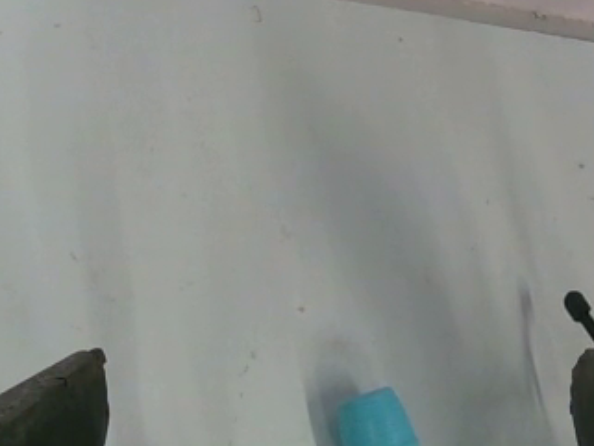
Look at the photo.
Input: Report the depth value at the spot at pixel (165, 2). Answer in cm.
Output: 56.1cm.
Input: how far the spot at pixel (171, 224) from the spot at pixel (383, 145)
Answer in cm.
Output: 18.4cm.
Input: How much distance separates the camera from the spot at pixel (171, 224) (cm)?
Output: 49.9cm.
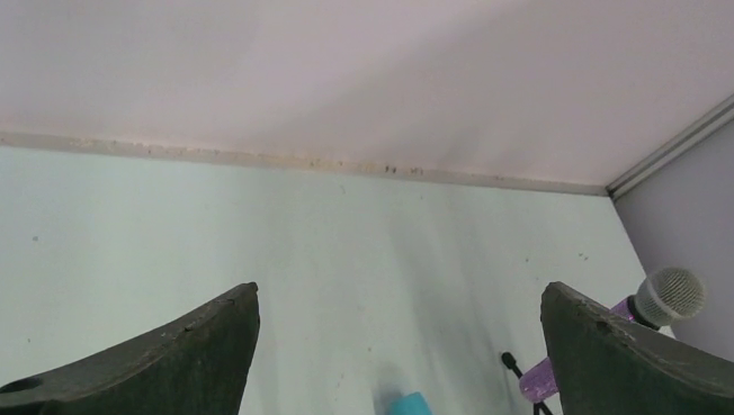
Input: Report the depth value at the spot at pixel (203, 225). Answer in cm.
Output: 56.8cm.
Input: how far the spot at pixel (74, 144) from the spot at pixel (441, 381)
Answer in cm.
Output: 50.2cm.
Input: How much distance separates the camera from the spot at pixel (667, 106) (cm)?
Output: 75.0cm.
